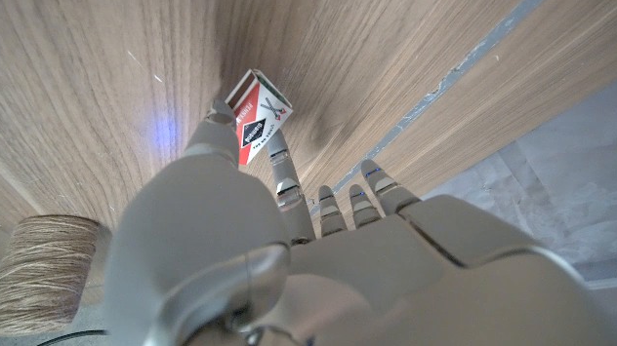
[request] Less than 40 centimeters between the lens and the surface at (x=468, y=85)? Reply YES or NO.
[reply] YES.
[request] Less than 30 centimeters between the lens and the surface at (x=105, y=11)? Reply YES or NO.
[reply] YES.
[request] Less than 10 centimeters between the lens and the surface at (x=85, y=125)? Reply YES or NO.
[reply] NO.
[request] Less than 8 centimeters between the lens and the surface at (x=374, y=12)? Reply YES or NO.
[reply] NO.
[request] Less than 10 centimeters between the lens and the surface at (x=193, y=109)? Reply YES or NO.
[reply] NO.
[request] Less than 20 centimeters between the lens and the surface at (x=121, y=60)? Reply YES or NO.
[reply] YES.
